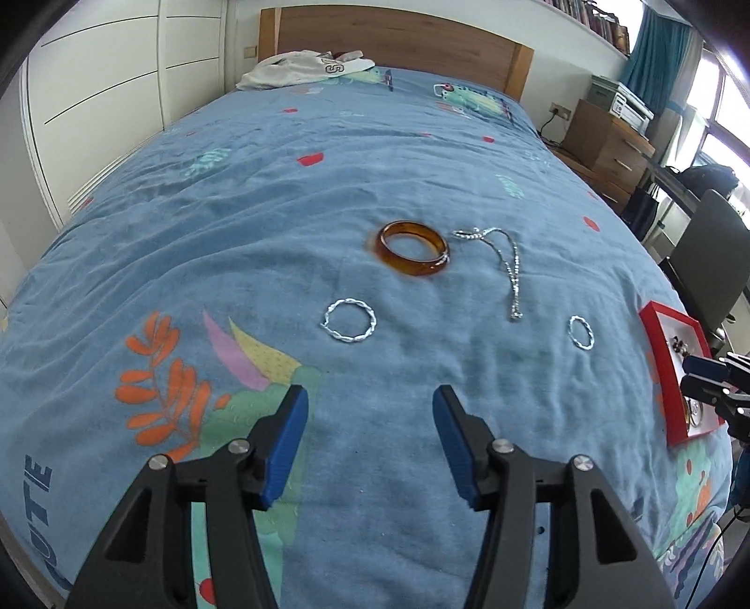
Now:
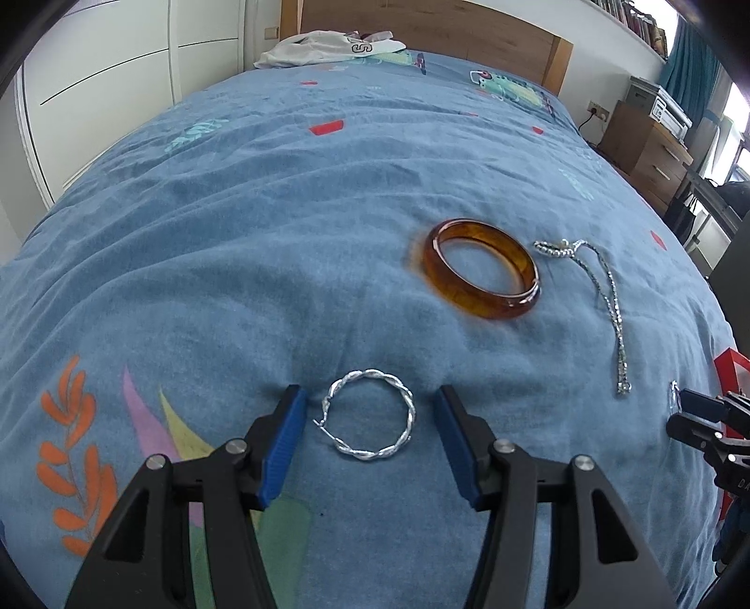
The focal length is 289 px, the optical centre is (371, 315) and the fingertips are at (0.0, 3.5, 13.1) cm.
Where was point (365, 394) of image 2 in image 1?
[347, 310]
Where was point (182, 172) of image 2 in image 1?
[211, 194]
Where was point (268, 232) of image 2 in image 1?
[284, 233]
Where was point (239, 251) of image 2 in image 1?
[272, 244]
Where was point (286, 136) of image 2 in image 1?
[282, 167]
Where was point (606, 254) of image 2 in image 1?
[516, 235]
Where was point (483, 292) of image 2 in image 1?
[410, 261]
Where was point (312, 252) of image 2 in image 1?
[312, 243]
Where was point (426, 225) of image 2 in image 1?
[378, 226]
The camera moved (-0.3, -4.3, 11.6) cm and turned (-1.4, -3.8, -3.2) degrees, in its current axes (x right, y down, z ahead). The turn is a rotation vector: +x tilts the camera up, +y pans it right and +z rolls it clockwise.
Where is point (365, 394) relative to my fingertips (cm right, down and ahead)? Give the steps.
Match in image 1: (347, 310)
Lens distortion: small
Without the rotation = (347, 310) rotated by (1.4, 3.8, 3.2) degrees = (367, 302)
Disparity in y = 302 - 394 = -92 px
Pixels from centre = 302 - 315 = -13 px
Depth = (focal length * move down - pixels from centre * move ahead) / disparity = (289 * (-4.3) - (-13) * 11.6) / (-92) = (-1242.7 - (-150.8)) / (-92) = -1091.9 / (-92) = 11.9 cm
Right of the camera = (x - centre x) * depth / focal length = (365 - 371) * 11.9 / 289 = -0.2 cm
Down from the camera = (y - centre y) * depth / focal length = (394 - 315) * 11.9 / 289 = 3.3 cm
From the fingertips = (right, down, depth) - fingertips = (-0.2, 3.3, 11.9) - (0.0, 3.5, 13.1) = (-0.2, -0.2, -1.2) cm
Between the fingers? yes
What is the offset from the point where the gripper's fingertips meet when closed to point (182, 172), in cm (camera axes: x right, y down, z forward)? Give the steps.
Match in image 1: (211, 194)
Lens distortion: too large to triangulate
Depth by eye: about 19.3 cm
Right of the camera: about -16.9 cm
Down from the camera: about -12.8 cm
From the fingertips = (right, down, depth) - fingertips = (-16.9, -12.8, 19.3) - (0.0, 3.5, 13.1) = (-16.9, -16.3, 6.2) cm
Between the fingers? no
